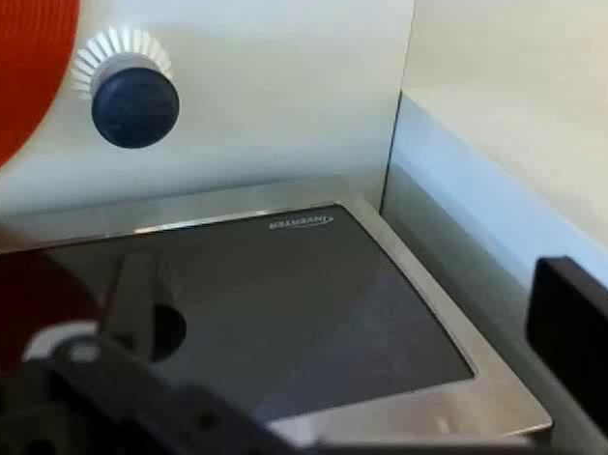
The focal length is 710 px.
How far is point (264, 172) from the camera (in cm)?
60.2
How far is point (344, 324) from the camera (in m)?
0.440
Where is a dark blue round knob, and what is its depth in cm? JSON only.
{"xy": [134, 109], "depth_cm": 45.9}
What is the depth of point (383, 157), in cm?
62.4
